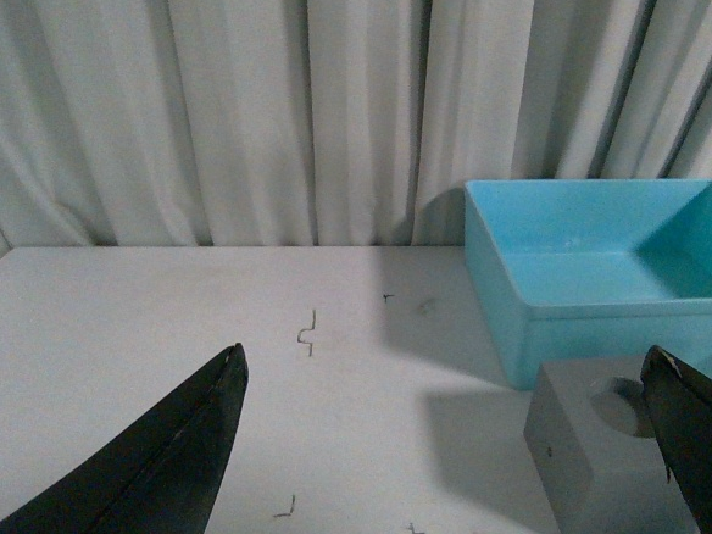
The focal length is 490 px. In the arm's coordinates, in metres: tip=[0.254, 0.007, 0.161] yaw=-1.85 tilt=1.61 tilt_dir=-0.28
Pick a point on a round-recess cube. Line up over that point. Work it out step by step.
Round-recess cube: pixel (587, 461)
Spot straight below the gripper: below the picture
Offset right in the picture ≈ 0.113 m
Offset up in the picture ≈ 0.109 m
Picture right, in the arm's axes = (cos(yaw), sin(yaw)) = (cos(-1.85), sin(-1.85)) = (-0.276, -0.961)
Picture up, in the arm's axes = (-sin(yaw), cos(yaw)) = (0.961, -0.276)
Move = offset right * picture right + offset up * picture up = 0.113 * (-0.276, -0.961) + 0.109 * (0.961, -0.276) = (0.074, -0.139) m
Target = tip + move = (0.254, 0.007) + (0.074, -0.139) = (0.328, -0.132) m
Distance to move = sqrt(0.074^2 + (-0.139)^2) = 0.157 m
Lined up already (within 0.02 m)? 0.157 >= 0.02, so no
